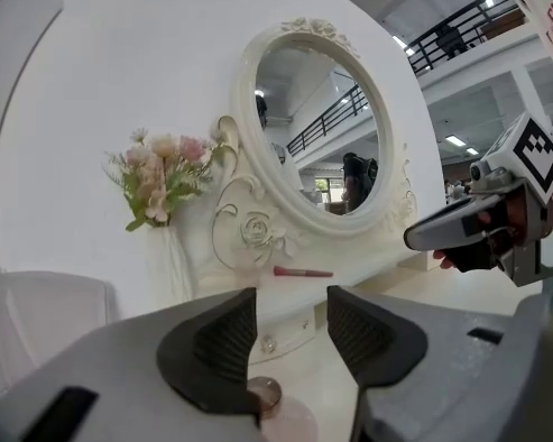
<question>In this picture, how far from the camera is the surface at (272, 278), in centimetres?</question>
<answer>33 centimetres</answer>
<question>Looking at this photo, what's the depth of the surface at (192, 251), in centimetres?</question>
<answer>30 centimetres</answer>
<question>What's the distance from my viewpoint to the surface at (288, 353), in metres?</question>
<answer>0.23 metres</answer>
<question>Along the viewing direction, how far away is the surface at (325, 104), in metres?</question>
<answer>0.42 metres</answer>
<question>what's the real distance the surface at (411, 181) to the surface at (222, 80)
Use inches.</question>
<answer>27 inches</answer>
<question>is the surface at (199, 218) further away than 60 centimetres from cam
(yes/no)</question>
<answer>no</answer>
